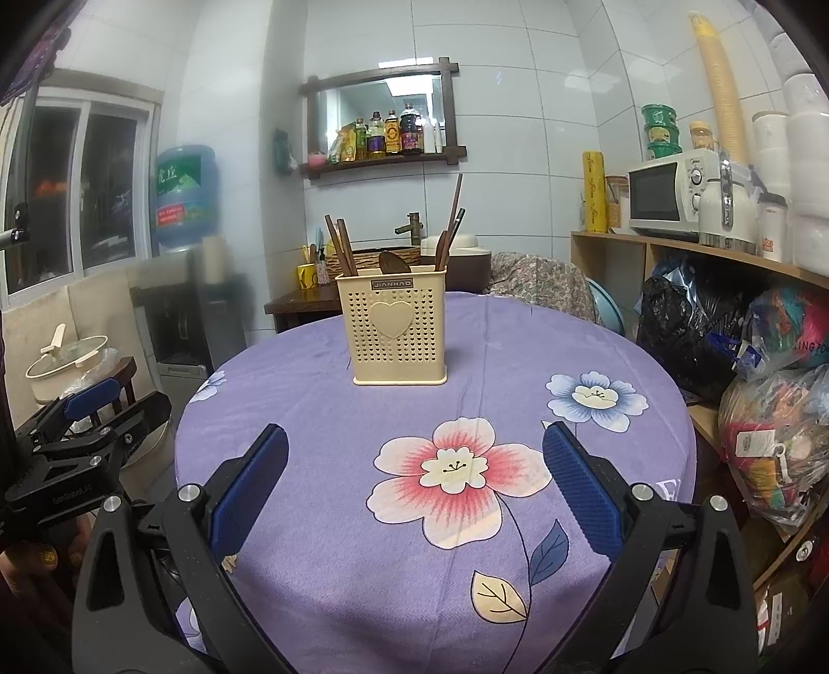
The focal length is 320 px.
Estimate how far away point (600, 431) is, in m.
0.297
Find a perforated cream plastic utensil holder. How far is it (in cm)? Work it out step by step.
Location: (398, 330)
Edge pixels: (345, 326), (444, 325)
Size in the image = sqrt((444 - 345)**2 + (326 - 325)**2) = 99 px
Real size ~ 13.1 cm
Distance = focal length * real size / size in the image = 320 * 13.1 / 99 = 42.3 cm
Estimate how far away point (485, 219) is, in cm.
137.4
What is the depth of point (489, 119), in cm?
121.3
